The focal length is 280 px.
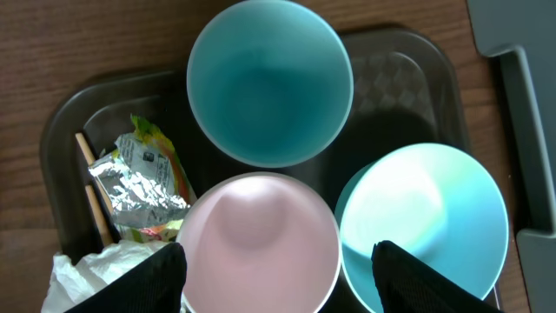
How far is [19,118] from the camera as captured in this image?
0.191 metres

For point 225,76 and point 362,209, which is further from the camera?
point 362,209

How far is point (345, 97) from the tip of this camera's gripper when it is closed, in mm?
80

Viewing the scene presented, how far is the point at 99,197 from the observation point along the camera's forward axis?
194 mm

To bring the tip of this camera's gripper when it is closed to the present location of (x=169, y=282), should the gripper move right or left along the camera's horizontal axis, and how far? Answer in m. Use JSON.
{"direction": "left", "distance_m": 0.032}

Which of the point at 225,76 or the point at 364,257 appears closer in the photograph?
the point at 225,76

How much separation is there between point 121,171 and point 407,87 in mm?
222

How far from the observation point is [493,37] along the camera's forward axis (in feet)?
0.737

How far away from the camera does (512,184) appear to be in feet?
0.807

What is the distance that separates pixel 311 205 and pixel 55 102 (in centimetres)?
19.2

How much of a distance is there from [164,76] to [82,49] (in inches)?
2.44

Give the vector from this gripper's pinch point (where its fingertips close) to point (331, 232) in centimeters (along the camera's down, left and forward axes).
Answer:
(0.2, -2.5, 3.8)

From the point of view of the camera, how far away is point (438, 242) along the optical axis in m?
0.227

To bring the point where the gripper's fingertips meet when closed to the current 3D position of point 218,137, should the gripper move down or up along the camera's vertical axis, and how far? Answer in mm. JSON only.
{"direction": "up", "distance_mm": 42}

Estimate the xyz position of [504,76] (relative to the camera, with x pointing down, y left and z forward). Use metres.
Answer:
(-0.067, -0.186, 0.232)

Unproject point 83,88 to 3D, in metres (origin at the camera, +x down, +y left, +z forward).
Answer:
(-0.047, 0.133, 0.189)

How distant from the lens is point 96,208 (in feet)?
0.629

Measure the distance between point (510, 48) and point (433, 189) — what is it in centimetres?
12.2

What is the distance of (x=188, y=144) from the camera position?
205mm

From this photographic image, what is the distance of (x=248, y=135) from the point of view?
8.09 inches

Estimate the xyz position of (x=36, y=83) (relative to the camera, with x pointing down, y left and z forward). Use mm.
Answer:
(-51, 169, 192)

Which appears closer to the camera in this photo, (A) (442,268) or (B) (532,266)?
(A) (442,268)

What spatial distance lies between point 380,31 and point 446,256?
18.4 cm

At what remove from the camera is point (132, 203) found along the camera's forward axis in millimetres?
180

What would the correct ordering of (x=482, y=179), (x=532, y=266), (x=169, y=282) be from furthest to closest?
1. (x=532, y=266)
2. (x=482, y=179)
3. (x=169, y=282)

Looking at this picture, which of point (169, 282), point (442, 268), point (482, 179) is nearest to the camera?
point (169, 282)

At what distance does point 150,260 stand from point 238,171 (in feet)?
0.437
